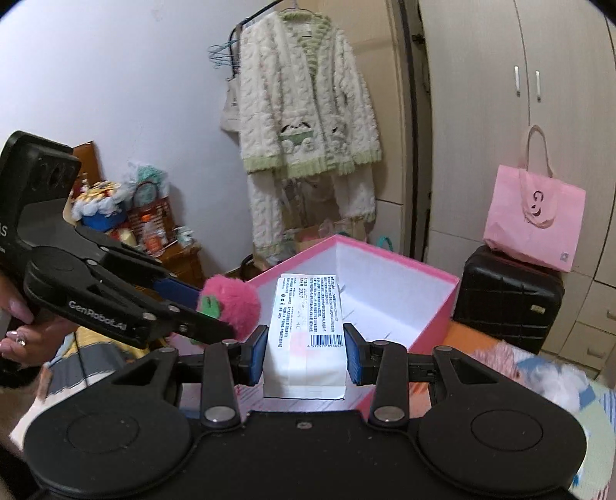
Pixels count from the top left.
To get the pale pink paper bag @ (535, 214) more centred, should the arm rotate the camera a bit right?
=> Yes.
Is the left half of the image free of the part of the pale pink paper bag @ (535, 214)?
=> Yes.
